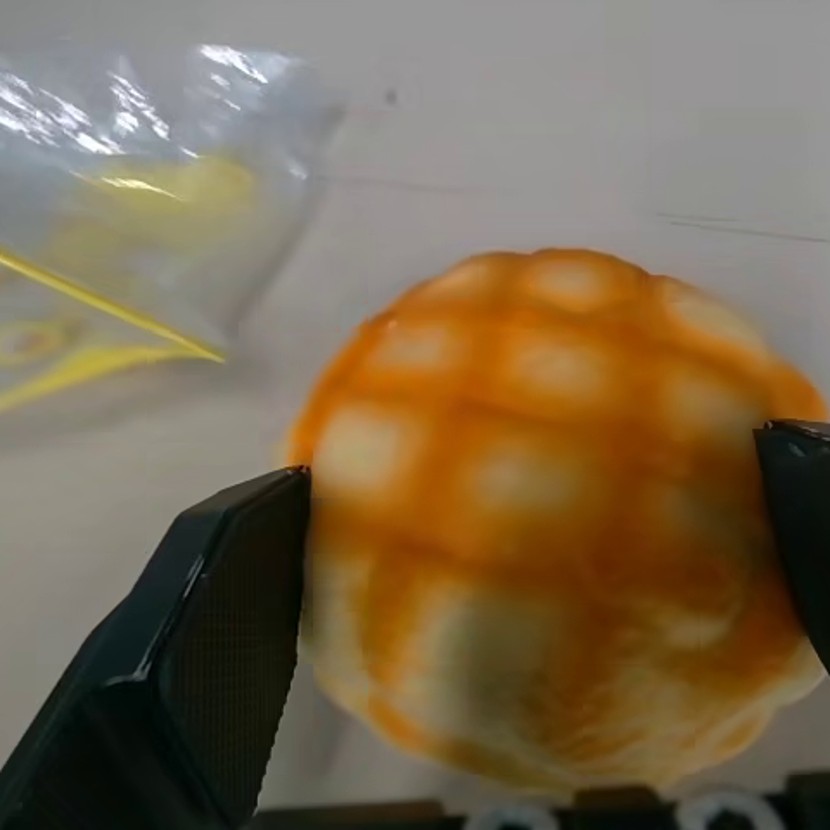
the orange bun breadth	58 mm
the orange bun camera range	78 mm
